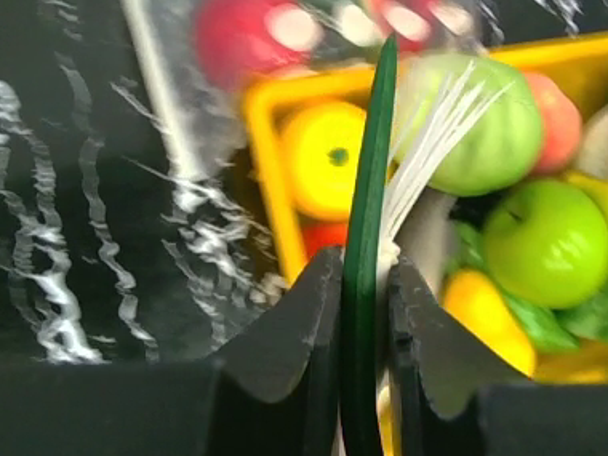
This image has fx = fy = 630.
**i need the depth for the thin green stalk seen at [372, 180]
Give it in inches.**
Depth: 5.1in.

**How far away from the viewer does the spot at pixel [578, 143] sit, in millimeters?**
432mm or so.

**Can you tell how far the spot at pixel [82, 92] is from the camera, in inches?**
Roughly 16.7in.

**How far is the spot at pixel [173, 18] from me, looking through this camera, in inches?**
The spot at pixel [173, 18] sits about 15.7in away.

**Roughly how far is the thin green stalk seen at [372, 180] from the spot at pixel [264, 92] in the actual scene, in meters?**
It's about 0.269m.

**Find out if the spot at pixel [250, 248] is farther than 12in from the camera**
yes

